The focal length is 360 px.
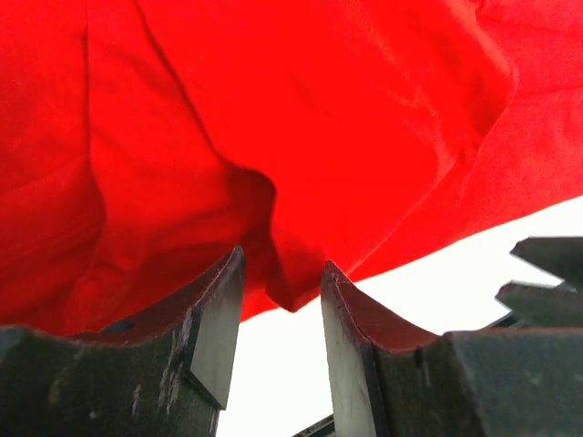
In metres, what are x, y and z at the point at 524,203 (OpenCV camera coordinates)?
(0.196, -0.017, 0.300)

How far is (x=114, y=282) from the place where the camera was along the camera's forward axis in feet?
0.411

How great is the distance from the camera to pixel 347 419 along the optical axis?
7.2 cm

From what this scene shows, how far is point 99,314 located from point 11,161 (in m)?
0.058

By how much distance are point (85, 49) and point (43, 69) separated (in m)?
0.014

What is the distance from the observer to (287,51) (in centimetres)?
14.3

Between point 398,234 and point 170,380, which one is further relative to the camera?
point 398,234

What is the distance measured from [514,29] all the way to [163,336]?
26.4 cm

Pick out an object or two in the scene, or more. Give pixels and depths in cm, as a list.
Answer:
- red cloth (273,137): 15.1 cm

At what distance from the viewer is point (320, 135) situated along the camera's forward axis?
160mm

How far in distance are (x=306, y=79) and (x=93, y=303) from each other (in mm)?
119

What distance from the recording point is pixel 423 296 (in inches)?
10.73

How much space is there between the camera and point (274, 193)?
0.522 ft

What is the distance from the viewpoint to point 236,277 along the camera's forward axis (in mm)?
132

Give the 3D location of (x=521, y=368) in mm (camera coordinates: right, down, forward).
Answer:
(20, 13, 32)

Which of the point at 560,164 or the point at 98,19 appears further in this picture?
the point at 560,164

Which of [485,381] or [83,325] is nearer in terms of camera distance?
[485,381]

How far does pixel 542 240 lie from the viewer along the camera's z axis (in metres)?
0.152
